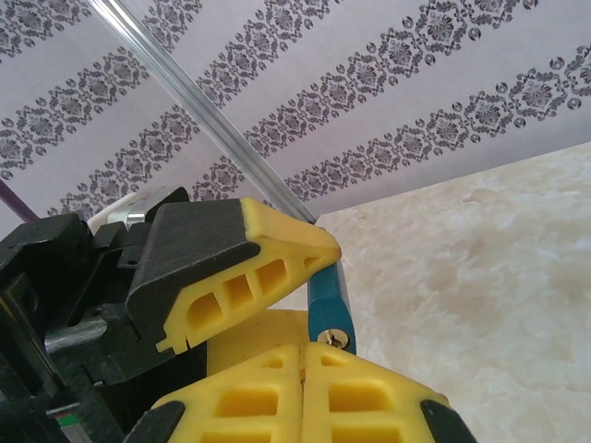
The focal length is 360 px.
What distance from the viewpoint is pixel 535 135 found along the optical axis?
47.7cm

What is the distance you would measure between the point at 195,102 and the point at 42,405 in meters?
0.708

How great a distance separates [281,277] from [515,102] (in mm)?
481

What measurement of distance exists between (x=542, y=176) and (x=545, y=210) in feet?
0.211

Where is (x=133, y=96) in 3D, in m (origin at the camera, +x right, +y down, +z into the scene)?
(-0.302, -0.240, 0.671)

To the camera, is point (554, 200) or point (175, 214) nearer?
point (175, 214)

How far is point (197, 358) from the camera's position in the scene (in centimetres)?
13.8

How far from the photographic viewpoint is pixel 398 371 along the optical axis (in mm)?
380

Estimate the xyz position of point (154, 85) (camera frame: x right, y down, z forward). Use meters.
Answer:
(-0.273, -0.271, 0.699)

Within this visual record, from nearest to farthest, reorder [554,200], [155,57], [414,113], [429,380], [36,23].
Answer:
[429,380], [554,200], [414,113], [36,23], [155,57]

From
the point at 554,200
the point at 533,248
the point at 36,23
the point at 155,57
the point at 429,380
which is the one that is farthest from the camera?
the point at 155,57

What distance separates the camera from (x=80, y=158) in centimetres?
60.2

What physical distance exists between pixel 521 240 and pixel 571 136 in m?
0.176

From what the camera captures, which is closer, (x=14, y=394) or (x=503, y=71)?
(x=14, y=394)

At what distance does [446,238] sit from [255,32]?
430 mm

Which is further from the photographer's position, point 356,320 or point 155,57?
point 155,57

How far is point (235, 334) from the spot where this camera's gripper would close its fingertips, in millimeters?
59

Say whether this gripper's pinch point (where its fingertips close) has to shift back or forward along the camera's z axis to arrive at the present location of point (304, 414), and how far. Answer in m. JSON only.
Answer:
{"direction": "back", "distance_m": 0.033}

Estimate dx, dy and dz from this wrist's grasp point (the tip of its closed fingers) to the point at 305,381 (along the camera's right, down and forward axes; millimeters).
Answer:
(1, -5, -23)

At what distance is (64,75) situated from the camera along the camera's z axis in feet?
1.983

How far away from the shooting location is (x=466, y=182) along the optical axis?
0.534 m

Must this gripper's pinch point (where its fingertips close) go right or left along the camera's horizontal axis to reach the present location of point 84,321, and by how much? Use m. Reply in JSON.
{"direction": "left", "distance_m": 0.054}

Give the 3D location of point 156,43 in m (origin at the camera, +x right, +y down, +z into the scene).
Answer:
(-0.266, -0.347, 0.688)

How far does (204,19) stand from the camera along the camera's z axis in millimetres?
603

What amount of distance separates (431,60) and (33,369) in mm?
523

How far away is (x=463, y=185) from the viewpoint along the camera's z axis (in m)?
0.537

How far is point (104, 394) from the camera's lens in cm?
9.9
